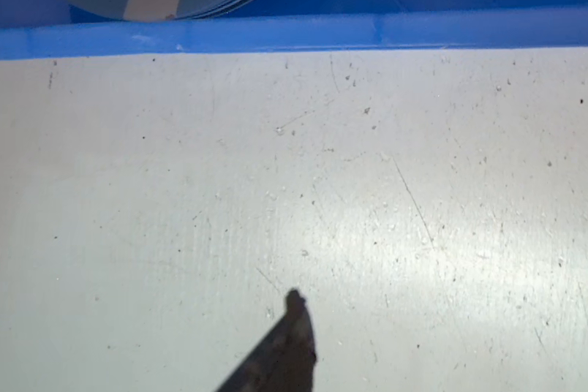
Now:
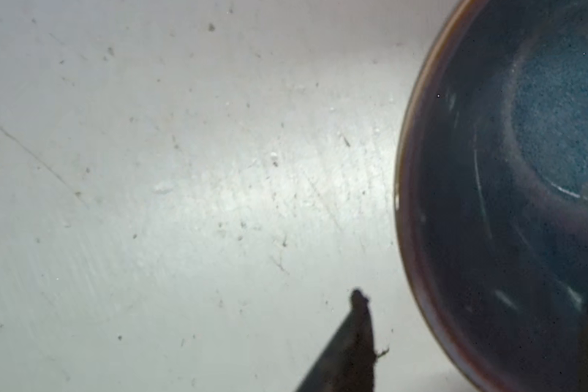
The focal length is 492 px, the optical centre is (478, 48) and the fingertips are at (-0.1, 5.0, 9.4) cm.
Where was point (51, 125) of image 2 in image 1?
[434, 192]
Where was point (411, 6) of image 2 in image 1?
out of view
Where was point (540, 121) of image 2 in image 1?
out of view
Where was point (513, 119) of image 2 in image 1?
out of view
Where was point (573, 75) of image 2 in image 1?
out of view
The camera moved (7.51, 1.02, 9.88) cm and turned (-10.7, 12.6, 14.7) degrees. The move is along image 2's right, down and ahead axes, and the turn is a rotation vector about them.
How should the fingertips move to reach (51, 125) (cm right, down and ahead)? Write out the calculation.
Same point in image 1: (434, 192)
Lens distortion: small
With the camera's turn undone = (434, 192) rotated by (10.7, -12.6, -14.7) degrees = (353, 121)
Parallax in x = 353 − 51 = 302 px
Pixels from centre = 353 − 478 = -125 px
Depth = (focal length × move right − pixels from centre × move ahead) / parallax = (492 × 7.51 − (-125) × 9.88) / 302 = (3694.92 − (-1235)) / 302 = 4929.92 / 302 = 16.3 cm
Right of the camera ≈ -14.1 cm
Down from the camera ≈ 2.4 cm
From the fingertips = (right, down, depth) − fingertips = (-14.1, 2.4, 16.3) − (-0.1, 5.0, 9.4) = (-14.0, -2.6, 6.9) cm
Between the fingers? no
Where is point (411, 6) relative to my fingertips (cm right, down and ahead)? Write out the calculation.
Same point in image 1: out of view, so can't triangulate
Depth by eye ≈ 16.5 cm
Right of the camera = (x − centre x) × depth / focal length = (411 − 478) × 16.5 / 492 = -2.2 cm
Down from the camera = (y − centre y) × depth / focal length = (6 − 48) × 16.5 / 492 = -1.4 cm
From the fingertips = (right, down, depth) − fingertips = (-2.2, -1.4, 16.5) − (-0.1, 5.0, 9.4) = (-2.1, -6.4, 7.1) cm
Between the fingers? no
